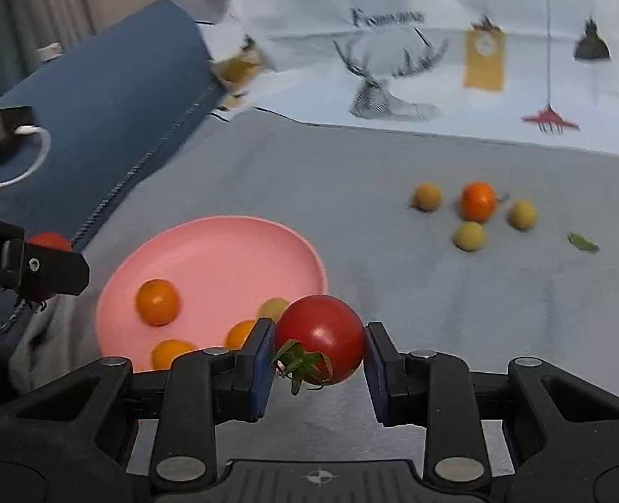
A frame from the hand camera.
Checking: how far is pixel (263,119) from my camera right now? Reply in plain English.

Its depth is about 64.2 centimetres.

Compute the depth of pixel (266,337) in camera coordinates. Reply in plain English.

Somewhere near 12.6 centimetres.

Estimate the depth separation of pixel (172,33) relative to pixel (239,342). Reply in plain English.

by 28.1 centimetres

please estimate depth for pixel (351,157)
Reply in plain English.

Estimated at 56.7 centimetres.

